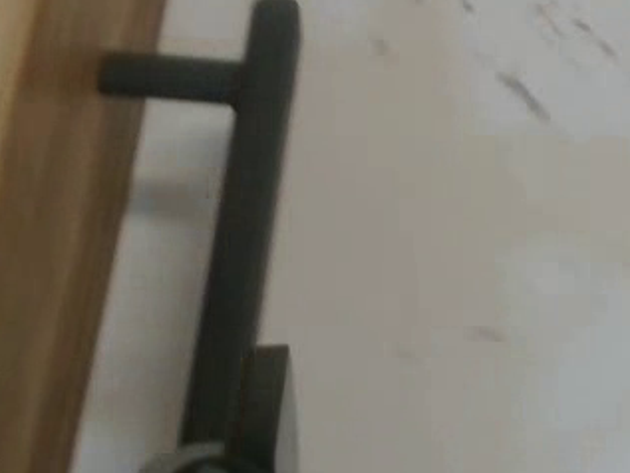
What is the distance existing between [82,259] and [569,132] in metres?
0.166

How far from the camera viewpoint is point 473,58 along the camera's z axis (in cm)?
41.3

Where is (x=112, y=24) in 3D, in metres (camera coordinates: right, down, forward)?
(-0.060, -0.063, 0.354)

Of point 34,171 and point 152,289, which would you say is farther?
point 152,289

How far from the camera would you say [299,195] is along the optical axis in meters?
0.396

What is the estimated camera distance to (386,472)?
1.183 feet

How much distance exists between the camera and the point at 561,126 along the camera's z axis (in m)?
0.401

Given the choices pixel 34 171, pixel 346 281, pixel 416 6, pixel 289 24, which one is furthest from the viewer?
pixel 416 6

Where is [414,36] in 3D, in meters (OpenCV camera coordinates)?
(0.035, -0.070, 0.418)

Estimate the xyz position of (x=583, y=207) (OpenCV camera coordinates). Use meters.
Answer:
(0.087, -0.009, 0.390)

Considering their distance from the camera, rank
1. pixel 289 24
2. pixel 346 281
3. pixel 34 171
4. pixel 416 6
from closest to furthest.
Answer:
pixel 34 171
pixel 289 24
pixel 346 281
pixel 416 6

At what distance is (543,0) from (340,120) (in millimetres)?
86

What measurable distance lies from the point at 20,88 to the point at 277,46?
0.272ft

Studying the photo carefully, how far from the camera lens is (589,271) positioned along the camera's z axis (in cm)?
38.1

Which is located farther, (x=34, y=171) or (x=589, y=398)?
(x=589, y=398)

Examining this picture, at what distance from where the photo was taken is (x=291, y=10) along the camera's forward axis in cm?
34.6

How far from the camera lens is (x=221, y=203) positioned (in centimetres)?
32.1

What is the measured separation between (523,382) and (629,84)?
0.368 ft

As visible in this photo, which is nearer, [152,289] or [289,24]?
[289,24]

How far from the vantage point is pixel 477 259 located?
38.5 cm

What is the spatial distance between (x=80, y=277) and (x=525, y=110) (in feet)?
0.523

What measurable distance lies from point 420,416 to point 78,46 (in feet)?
0.488

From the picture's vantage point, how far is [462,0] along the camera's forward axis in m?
0.423
